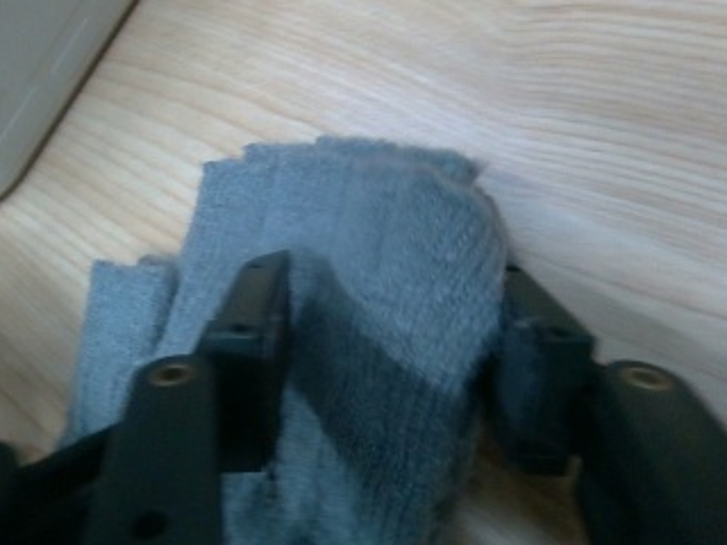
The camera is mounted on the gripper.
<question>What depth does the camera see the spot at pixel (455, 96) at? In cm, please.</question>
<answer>Roughly 13.0 cm from the viewpoint.</answer>
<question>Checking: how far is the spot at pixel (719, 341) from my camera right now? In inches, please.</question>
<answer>Looks like 3.9 in.</answer>
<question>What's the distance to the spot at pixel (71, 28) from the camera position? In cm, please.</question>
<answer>Depth: 16.7 cm.</answer>
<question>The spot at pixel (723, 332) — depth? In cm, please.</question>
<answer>It's roughly 9.8 cm from the lens.</answer>
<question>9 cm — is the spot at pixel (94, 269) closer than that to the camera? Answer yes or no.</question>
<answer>No</answer>
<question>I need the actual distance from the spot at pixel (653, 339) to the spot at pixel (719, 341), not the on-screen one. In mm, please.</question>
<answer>It comes to 11 mm.</answer>
